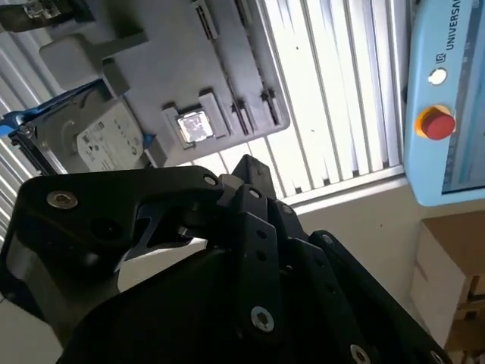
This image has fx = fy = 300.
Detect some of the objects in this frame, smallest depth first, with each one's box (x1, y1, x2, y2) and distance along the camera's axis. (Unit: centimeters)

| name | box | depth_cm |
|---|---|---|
| silver hard drive | [11, 82, 149, 174] | 26.9 |
| silver square chip | [177, 111, 214, 143] | 34.8 |

